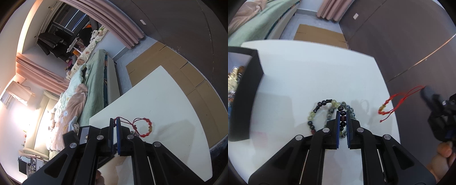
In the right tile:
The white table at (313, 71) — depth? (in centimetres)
16.2cm.
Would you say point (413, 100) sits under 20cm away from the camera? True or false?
False.
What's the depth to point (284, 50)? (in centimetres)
14.3cm.
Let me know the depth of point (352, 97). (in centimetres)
18.4cm.
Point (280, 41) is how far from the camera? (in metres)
0.143m.
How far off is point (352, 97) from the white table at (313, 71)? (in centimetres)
9.5cm.
